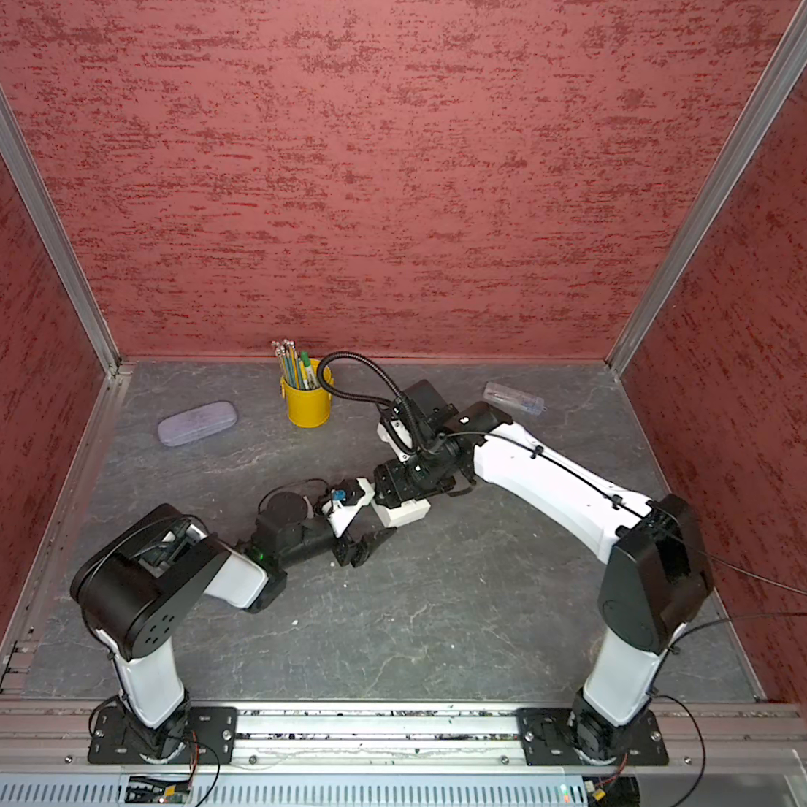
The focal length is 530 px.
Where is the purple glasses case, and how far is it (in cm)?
(183, 426), 107.4 cm
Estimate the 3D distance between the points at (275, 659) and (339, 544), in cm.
21.0
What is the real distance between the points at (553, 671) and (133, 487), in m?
0.799
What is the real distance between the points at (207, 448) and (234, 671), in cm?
43.5
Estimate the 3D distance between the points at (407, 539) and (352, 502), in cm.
24.5
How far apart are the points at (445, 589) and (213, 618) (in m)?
0.389
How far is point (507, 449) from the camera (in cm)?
58.1
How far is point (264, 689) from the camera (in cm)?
79.6
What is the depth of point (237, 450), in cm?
108.0
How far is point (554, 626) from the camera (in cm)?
86.9
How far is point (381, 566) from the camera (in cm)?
92.3
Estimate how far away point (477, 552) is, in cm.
94.1
